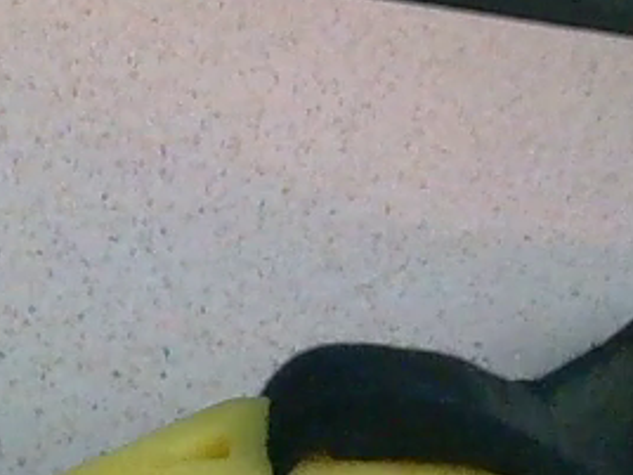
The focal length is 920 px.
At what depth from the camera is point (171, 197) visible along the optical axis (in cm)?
49.9

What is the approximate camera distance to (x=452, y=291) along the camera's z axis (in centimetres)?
52.4

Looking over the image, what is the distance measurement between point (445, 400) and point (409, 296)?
0.433 m

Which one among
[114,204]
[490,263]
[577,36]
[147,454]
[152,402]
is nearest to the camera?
[147,454]

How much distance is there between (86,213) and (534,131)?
297mm

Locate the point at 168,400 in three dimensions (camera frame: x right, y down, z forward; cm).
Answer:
(-7.0, 7.6, 44.5)

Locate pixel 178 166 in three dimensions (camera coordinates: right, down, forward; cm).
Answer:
(-7.7, -4.0, 50.9)

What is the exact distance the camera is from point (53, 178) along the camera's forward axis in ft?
1.582

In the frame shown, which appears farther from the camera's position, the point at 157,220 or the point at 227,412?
the point at 157,220

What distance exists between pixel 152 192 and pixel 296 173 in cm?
8.6

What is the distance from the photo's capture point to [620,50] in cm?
67.3

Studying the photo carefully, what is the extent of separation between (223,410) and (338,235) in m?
0.431

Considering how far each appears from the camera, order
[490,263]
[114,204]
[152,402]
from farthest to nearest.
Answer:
[490,263]
[114,204]
[152,402]

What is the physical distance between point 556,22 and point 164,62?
297 millimetres

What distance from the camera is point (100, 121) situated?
509 millimetres

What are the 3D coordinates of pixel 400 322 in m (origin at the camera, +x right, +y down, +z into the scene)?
(0.044, 0.044, 0.503)

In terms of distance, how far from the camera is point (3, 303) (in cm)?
44.2

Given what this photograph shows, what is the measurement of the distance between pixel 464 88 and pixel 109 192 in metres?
0.250

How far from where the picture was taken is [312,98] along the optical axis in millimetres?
564

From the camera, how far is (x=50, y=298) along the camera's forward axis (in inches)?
17.73

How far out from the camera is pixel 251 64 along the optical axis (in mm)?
562

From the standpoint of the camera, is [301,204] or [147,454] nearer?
[147,454]

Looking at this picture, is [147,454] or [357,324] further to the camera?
[357,324]
